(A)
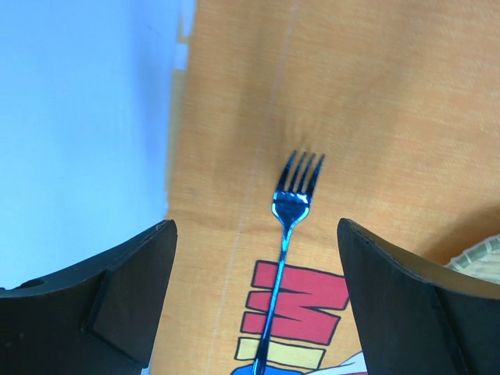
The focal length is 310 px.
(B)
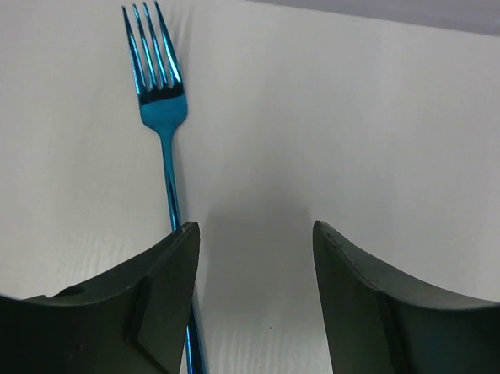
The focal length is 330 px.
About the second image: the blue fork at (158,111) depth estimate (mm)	165
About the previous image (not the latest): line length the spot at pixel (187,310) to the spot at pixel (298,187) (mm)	131
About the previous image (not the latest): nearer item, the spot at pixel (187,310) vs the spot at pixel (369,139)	spot at pixel (369,139)
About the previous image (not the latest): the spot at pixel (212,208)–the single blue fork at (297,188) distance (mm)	55
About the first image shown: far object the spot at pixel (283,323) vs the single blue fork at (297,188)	spot at pixel (283,323)
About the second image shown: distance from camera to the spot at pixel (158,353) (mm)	90
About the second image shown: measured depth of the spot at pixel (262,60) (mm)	171
